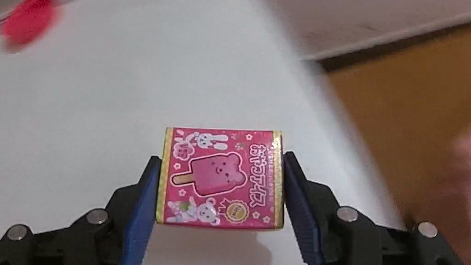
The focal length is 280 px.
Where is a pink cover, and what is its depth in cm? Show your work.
Pixel: (219, 178)
Edges: (160, 176), (281, 180)
Apparent size = √((281 - 160)² + (180 - 176)²) = 121 px
Actual size ≈ 5.1 cm
Distance = focal length · actual size / apparent size = 280 · 5.1 / 121 = 11.8 cm
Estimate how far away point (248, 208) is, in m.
0.11
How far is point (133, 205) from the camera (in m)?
0.09
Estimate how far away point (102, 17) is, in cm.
29.5
